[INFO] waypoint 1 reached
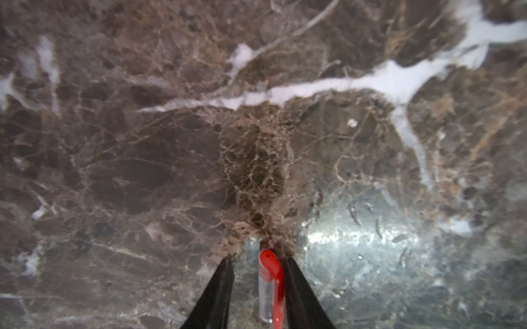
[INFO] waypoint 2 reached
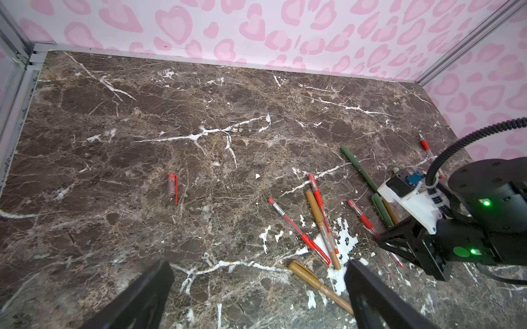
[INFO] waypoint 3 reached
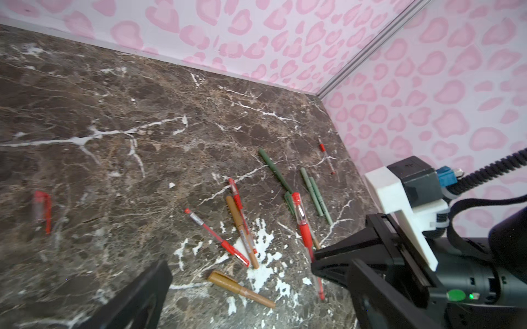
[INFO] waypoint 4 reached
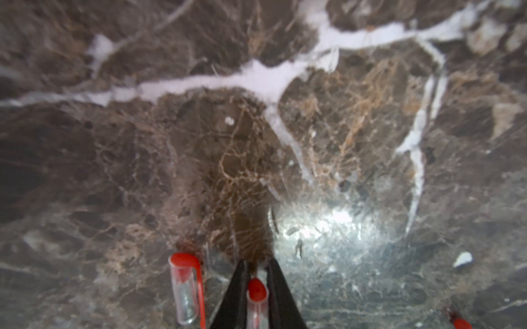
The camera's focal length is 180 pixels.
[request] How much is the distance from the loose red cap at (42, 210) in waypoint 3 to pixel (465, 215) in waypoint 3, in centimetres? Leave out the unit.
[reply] 103.1
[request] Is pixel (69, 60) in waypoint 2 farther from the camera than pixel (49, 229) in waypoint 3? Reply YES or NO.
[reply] YES
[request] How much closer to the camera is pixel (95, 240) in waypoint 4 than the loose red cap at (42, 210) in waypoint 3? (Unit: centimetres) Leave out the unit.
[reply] 13.8
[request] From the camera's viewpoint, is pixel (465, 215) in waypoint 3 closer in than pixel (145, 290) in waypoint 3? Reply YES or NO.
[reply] NO
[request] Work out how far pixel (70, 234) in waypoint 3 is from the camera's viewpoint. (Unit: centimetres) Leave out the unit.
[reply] 23.3
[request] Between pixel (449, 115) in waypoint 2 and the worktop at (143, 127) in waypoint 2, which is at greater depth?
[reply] pixel (449, 115) in waypoint 2
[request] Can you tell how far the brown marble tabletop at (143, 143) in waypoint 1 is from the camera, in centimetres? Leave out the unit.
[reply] 8.1
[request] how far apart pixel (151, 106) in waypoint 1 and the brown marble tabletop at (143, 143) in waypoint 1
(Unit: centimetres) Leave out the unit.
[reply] 1.6
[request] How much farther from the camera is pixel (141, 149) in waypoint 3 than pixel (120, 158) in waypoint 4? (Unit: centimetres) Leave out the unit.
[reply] 24.8
